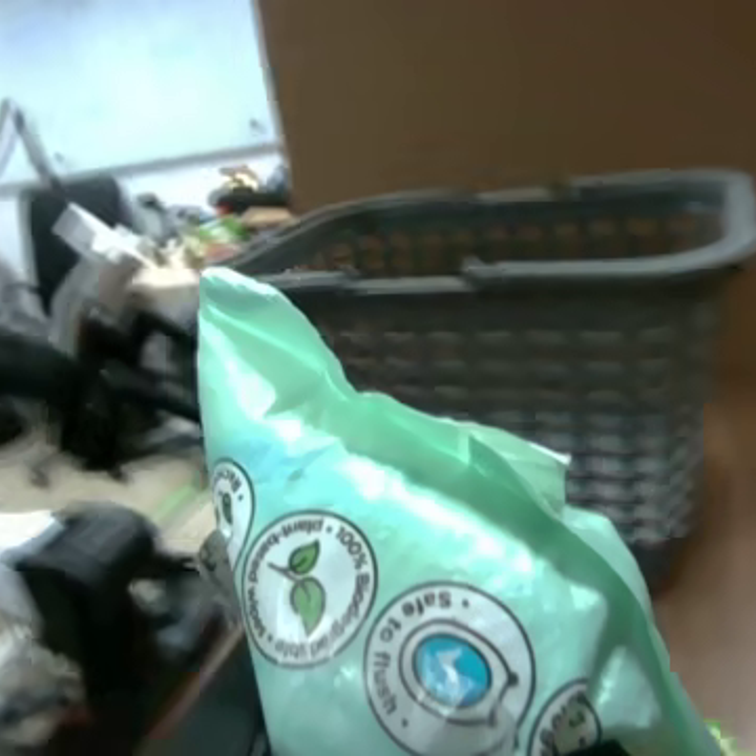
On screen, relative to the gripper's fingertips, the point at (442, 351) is higher.
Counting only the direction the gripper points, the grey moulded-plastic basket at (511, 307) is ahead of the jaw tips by 0.359 meters.
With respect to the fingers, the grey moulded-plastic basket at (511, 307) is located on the right.
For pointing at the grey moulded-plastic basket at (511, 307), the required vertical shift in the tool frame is down.
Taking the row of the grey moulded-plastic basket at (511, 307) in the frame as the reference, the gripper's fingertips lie below it.
